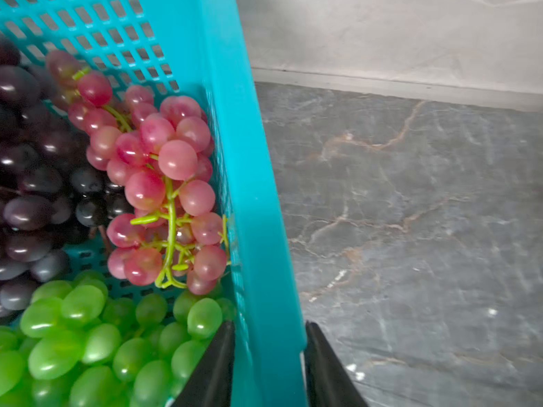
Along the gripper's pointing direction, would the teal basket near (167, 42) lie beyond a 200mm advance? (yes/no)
no
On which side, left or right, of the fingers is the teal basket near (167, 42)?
Going by the photo, left.
